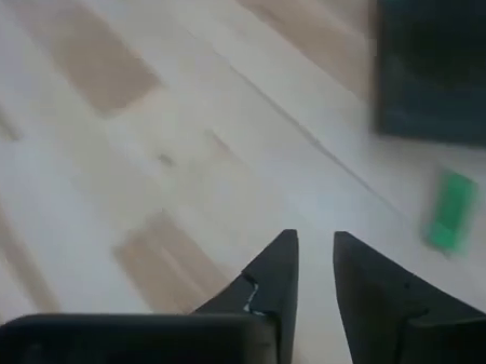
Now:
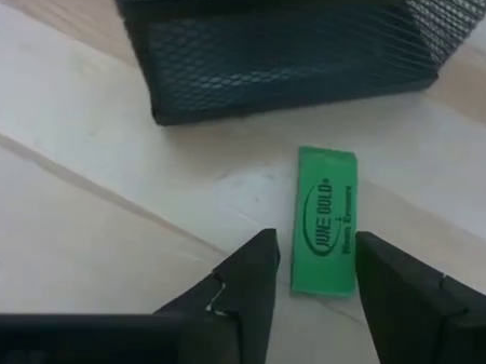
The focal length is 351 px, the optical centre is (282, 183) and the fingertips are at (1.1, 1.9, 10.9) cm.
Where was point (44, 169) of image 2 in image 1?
[312, 143]
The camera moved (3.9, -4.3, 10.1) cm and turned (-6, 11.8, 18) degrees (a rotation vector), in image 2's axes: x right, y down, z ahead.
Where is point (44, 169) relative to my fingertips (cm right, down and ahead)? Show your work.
Same point in image 1: (312, 143)
Lens distortion: small
With the camera's turn undone = (312, 143) rotated by (6, -11.8, -18) degrees = (220, 109)
Disparity in x = 220 − 44 = 176 px
Pixels from centre = 220 − 282 = -62 px
Depth = (focal length × move right − pixels from centre × move ahead) / disparity = (351 × 3.9 − (-62) × 10.1) / 176 = (1368.9 − (-626.2)) / 176 = 1995.1 / 176 = 11.3 cm
Right of the camera = (x − centre x) × depth / focal length = (44 − 282) × 11.3 / 351 = -7.7 cm
Down from the camera = (y − centre y) × depth / focal length = (169 − 183) × 11.3 / 351 = -0.5 cm
From the fingertips = (right, down, depth) − fingertips = (-7.7, -0.5, 11.3) − (1.1, 1.9, 10.9) = (-8.8, -2.4, 0.4) cm
Would closing now pinch that exact spot? no
